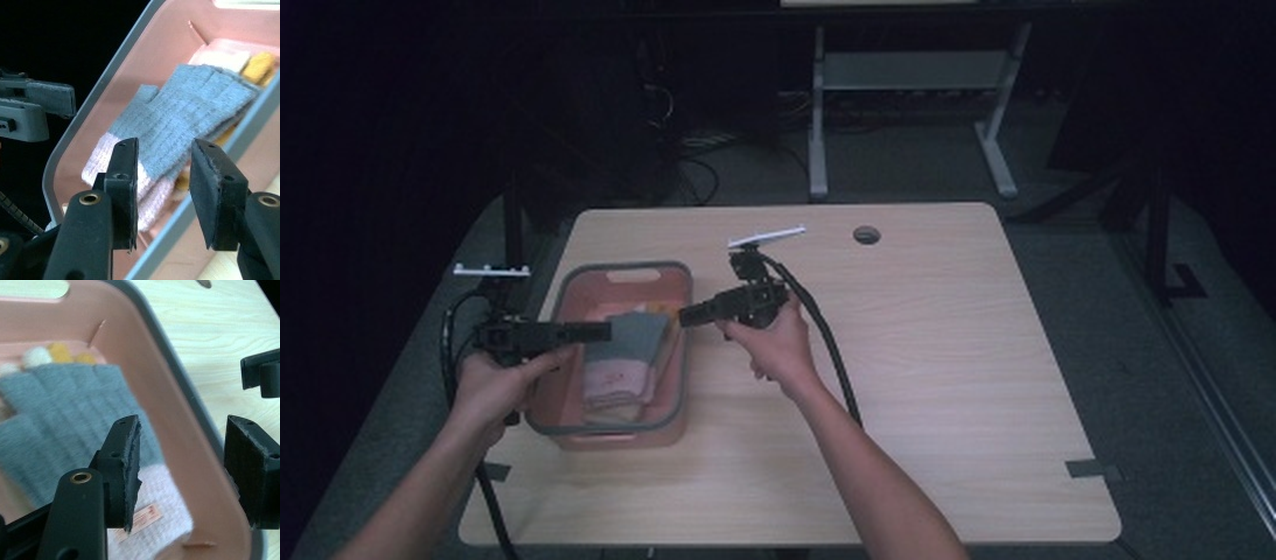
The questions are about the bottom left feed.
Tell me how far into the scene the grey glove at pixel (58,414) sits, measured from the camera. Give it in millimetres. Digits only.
174
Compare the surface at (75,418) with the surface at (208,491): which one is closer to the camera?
surface at (75,418)
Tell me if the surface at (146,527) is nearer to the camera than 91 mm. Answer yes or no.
no
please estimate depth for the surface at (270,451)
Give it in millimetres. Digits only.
72
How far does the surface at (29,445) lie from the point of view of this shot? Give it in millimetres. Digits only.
162
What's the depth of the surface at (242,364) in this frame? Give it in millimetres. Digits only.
188
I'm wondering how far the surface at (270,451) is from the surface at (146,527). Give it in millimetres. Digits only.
106
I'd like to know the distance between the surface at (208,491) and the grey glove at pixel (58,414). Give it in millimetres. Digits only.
137
